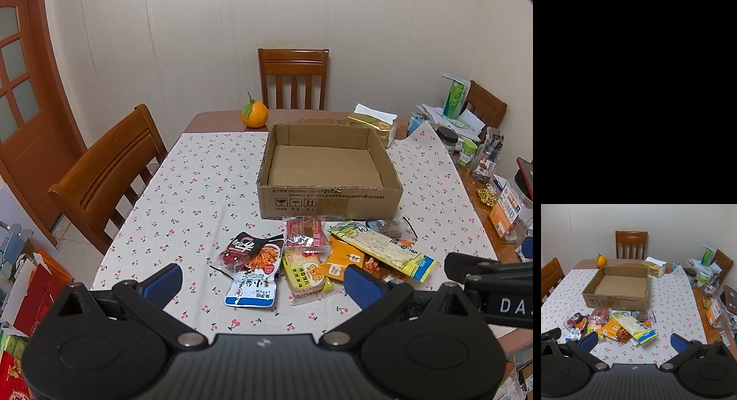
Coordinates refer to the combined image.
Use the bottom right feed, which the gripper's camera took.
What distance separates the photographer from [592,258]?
1.479m

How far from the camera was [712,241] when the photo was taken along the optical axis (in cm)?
113.6

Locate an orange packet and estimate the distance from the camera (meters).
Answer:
(611,329), 0.351 meters

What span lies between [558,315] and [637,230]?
1279mm

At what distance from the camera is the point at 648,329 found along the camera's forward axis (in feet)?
1.156

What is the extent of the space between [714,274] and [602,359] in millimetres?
638

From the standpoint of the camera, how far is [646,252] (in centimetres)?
140.2

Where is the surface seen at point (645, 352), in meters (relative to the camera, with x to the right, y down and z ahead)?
(0.023, 0.163, 0.334)

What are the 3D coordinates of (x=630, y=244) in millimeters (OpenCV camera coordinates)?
(-99, -718, 1282)

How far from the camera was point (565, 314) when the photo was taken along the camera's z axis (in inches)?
16.37

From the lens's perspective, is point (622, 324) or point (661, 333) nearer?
point (622, 324)

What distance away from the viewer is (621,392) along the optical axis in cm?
3.6

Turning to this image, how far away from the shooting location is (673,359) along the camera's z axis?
6.1 cm

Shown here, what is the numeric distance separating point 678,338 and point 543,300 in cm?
85.5

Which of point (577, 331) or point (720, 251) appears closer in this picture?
point (577, 331)

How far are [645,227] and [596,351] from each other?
1.383 m

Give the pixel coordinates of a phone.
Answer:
(732, 300)

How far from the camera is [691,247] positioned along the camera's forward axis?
1.280 meters

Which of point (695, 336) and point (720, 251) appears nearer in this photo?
point (695, 336)

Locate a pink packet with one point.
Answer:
(600, 315)

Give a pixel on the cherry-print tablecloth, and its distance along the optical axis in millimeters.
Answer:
(668, 300), 517 millimeters

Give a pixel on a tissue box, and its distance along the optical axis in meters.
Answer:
[654,267], 0.624 meters

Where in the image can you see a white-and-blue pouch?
(573, 334)
